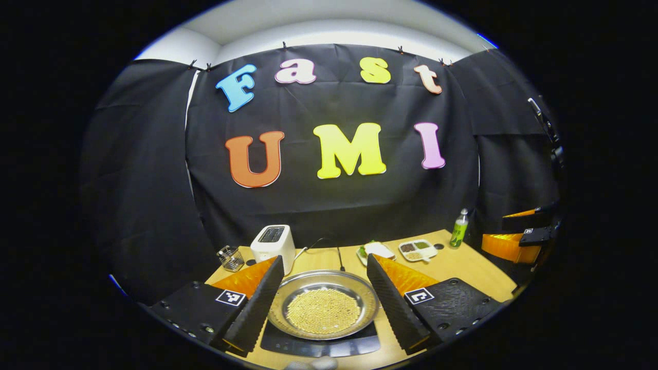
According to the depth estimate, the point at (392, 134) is seventy-eight centimetres from the camera.
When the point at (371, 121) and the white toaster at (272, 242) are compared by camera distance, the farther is the point at (371, 121).
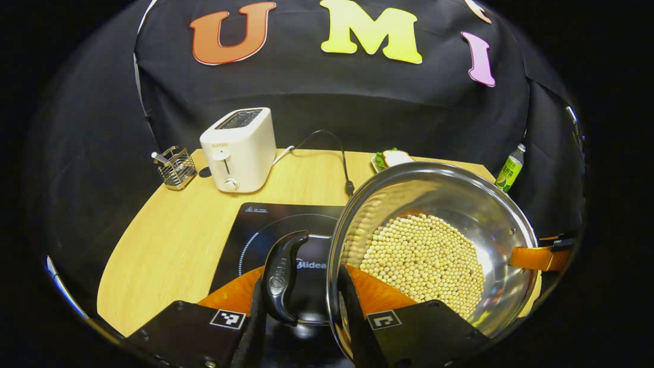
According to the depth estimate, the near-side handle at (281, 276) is eleven centimetres from the camera.
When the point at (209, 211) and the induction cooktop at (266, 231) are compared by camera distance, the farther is the point at (209, 211).
